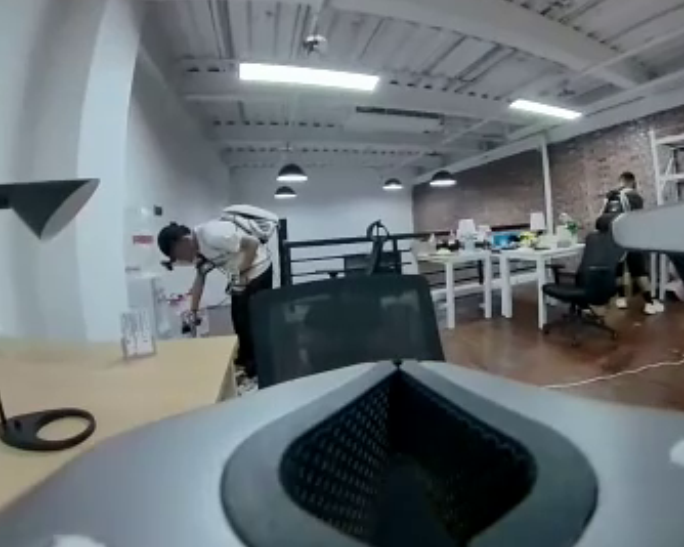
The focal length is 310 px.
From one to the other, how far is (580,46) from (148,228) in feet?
13.657

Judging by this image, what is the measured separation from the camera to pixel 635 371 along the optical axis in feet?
5.128

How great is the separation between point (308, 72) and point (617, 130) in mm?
4410

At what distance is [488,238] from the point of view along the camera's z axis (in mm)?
3417

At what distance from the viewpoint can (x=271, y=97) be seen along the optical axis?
3.263 m

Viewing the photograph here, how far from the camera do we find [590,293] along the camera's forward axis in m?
2.122

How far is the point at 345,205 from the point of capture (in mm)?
4969

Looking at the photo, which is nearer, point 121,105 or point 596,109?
point 121,105

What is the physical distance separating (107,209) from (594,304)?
11.521 feet

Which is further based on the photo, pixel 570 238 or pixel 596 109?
pixel 596 109

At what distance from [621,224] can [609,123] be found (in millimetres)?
5208

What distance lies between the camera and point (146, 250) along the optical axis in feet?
6.759

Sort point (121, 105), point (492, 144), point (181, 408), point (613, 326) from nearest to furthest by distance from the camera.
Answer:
1. point (181, 408)
2. point (121, 105)
3. point (613, 326)
4. point (492, 144)

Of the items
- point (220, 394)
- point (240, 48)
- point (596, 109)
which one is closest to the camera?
point (220, 394)

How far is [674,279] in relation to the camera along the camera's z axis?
2.488 m

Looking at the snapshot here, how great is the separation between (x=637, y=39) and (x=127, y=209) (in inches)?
198.71

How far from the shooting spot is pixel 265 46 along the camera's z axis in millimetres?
2553

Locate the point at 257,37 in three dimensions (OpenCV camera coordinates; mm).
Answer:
(-890, -2177, 2407)

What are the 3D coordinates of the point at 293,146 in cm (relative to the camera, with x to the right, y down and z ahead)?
(-81.0, -199.4, 466.9)

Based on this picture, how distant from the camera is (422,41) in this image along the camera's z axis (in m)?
2.485

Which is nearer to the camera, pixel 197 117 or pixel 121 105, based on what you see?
pixel 121 105

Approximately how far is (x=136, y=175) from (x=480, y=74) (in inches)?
154.84

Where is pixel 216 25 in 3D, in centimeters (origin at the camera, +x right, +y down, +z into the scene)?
(-119.9, -209.7, 213.7)
